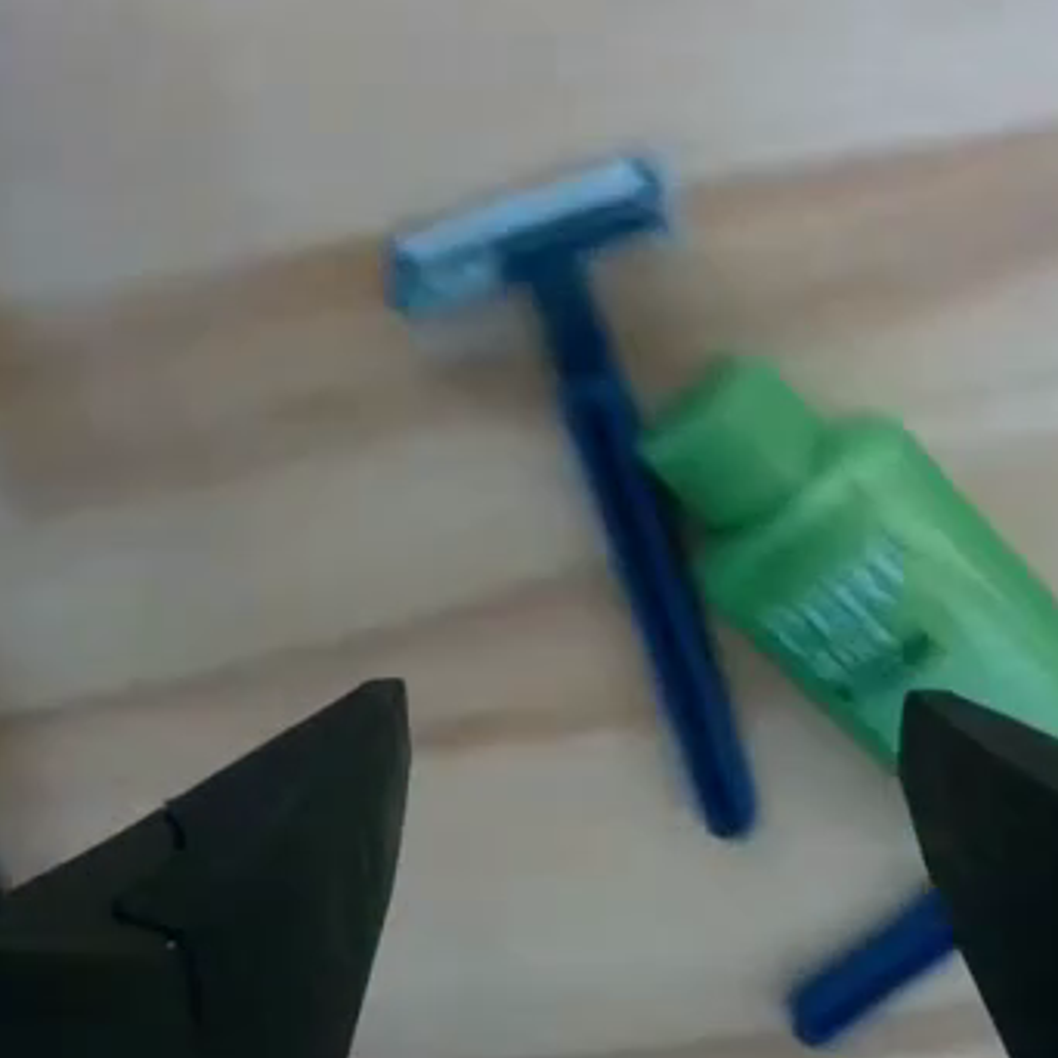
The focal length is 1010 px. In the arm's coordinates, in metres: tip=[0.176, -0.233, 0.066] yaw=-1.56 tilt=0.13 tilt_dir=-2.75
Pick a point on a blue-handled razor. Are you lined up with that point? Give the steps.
Blue-handled razor: pixel (604, 477)
Spot straight below the gripper: (611, 501)
Error right in the picture ≈ -0.001 m
Error up in the picture ≈ 0.004 m
Picture right, in the arm's axes = (cos(yaw), sin(yaw)) = (cos(-1.56), sin(-1.56)) = (0.011, -1.000)
Picture up, in the arm's axes = (-sin(yaw), cos(yaw)) = (1.000, 0.011)
Move = error right × picture right + error up × picture up = -0.001 × (0.011, -1.000) + 0.004 × (1.000, 0.011) = (0.004, 0.001) m
Target = tip + move = (0.176, -0.233) + (0.004, 0.001) = (0.180, -0.232) m
Length of the move = √(0.004² + 0.001²) = 0.004 m
Lined up (within 0.02 m)? 0.004 < 0.02, so yes
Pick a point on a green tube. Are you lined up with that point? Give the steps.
Green tube: pixel (883, 604)
Spot straight below the gripper: (611, 501)
Error right in the picture ≈ 0.041 m
Error up in the picture ≈ -0.010 m
Picture right, in the arm's axes = (cos(yaw), sin(yaw)) = (cos(-1.56), sin(-1.56)) = (0.011, -1.000)
Picture up, in the arm's axes = (-sin(yaw), cos(yaw)) = (1.000, 0.011)
Move = error right × picture right + error up × picture up = 0.041 × (0.011, -1.000) + (-0.010) × (1.000, 0.011) = (-0.010, -0.041) m
Target = tip + move = (0.176, -0.233) + (-0.010, -0.041) = (0.166, -0.274) m
Length of the move = √((-0.010)² + (-0.041)²) = 0.042 m
Lined up (within 0.02 m)? 0.042 ≥ 0.02, so no
